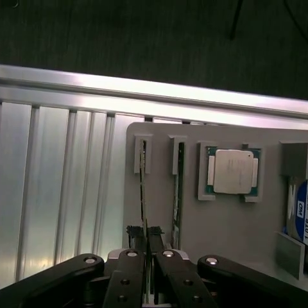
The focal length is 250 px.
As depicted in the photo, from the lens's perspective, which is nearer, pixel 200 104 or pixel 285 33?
pixel 200 104

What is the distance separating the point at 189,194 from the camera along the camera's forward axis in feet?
0.858

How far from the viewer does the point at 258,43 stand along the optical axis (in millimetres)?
1156

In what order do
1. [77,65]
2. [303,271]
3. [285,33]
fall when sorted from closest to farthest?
[303,271], [77,65], [285,33]

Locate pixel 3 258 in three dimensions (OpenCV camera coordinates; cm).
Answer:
(-16.1, 11.1, 25.4)

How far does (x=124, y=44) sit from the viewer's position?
3.577ft

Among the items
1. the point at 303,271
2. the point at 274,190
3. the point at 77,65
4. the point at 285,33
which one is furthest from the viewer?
the point at 285,33

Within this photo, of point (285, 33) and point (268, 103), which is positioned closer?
point (268, 103)

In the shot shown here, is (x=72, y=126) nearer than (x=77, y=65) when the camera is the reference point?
Yes

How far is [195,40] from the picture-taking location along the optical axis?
3.687 ft

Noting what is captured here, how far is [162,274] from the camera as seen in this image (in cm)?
9.4

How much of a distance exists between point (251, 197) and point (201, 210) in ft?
0.166

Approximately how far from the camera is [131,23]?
1.093 metres

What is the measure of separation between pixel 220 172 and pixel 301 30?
4.068ft

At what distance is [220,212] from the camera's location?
0.871ft

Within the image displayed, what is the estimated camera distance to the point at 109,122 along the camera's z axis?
0.867 feet

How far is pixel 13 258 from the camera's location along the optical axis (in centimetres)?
25.5

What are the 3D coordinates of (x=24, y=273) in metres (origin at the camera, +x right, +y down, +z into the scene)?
(-0.139, 0.128, 0.256)

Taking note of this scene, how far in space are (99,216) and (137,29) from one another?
1.030 m

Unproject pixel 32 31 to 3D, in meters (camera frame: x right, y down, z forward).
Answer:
(-0.525, -0.532, 1.051)

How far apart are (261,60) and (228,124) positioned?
1041 mm

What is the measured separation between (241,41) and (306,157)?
106.8 cm

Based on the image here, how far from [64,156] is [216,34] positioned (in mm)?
1086
